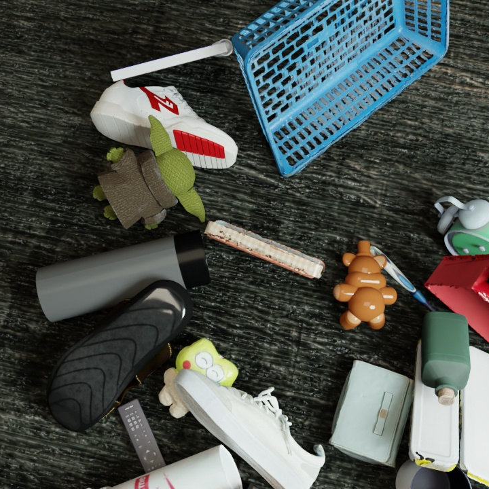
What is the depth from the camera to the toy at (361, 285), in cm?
92.6
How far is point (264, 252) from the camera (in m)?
0.91
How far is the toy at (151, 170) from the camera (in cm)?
94.4
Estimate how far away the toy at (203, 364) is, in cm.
89.3
